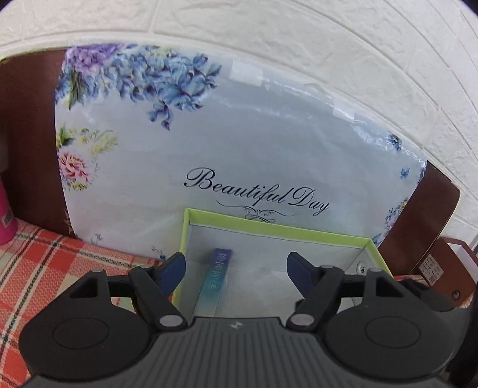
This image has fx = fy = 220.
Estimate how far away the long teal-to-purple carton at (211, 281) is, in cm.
23.1
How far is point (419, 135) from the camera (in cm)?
22.3
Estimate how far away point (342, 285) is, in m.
0.085
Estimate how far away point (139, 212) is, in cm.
23.2
